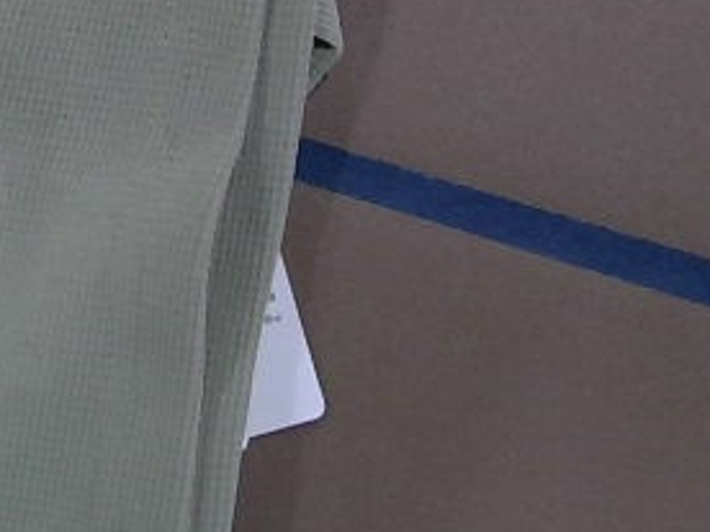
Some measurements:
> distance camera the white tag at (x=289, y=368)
26.6 cm, roughly.
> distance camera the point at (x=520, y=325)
27.1 cm, roughly.
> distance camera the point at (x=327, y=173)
26.6 cm, roughly.
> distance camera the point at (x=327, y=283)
26.7 cm, roughly.
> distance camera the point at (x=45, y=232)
25.3 cm, roughly.
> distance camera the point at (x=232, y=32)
25.0 cm, roughly.
